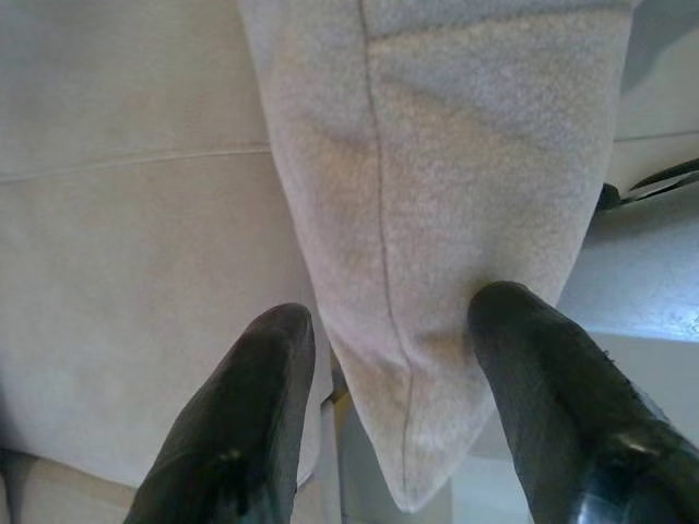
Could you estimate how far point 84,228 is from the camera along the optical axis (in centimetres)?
33.8

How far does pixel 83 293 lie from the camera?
35.5 centimetres

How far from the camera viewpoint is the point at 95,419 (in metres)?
0.396

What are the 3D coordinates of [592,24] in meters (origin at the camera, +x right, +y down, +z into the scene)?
(0.046, -0.046, 0.082)

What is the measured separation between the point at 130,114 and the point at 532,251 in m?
0.290

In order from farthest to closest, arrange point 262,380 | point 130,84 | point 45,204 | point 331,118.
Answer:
point 45,204 > point 130,84 > point 331,118 > point 262,380

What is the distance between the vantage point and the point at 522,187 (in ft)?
0.307

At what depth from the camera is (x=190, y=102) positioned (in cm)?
27.8

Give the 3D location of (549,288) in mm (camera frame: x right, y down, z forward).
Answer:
(50, 5, 108)

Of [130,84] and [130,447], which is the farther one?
[130,447]

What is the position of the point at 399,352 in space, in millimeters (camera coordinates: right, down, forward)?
(12, 21, 108)

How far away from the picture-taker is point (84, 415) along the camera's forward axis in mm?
401

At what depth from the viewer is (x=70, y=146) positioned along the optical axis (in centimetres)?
32.3

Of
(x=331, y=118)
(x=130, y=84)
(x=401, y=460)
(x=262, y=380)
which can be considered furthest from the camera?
(x=130, y=84)

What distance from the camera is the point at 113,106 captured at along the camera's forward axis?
11.83 inches

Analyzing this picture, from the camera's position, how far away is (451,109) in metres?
0.084

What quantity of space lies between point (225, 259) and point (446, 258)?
23.2 centimetres

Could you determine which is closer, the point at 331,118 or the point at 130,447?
the point at 331,118

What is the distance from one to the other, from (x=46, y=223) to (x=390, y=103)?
366mm

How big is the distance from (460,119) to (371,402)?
76 mm

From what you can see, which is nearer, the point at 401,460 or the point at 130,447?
the point at 401,460

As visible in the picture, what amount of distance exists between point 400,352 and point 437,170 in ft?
0.148

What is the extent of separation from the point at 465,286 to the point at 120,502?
1.486 ft
